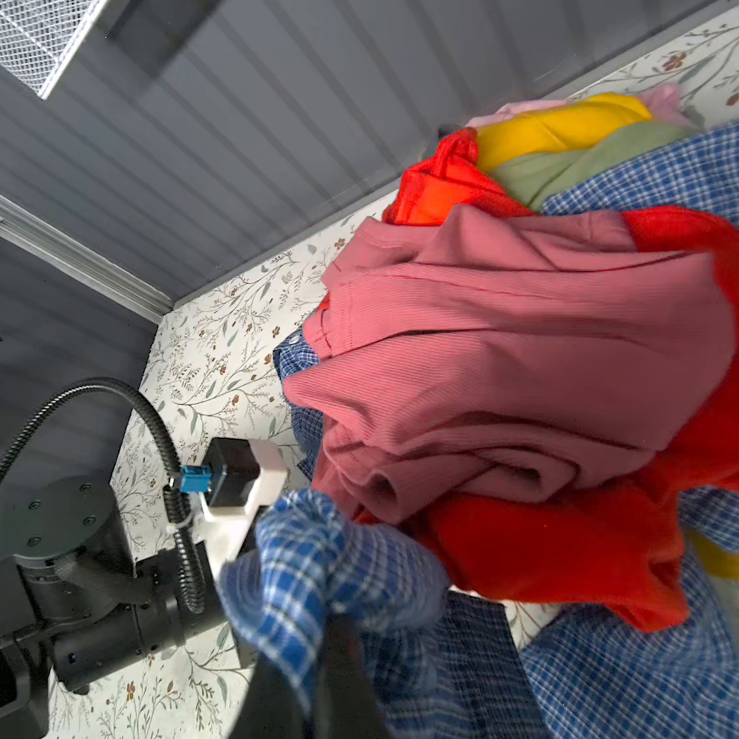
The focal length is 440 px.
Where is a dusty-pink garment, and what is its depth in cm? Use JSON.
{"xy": [523, 350], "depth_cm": 20.6}
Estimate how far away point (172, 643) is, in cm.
29.2
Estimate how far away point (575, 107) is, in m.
0.319
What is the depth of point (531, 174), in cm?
29.1
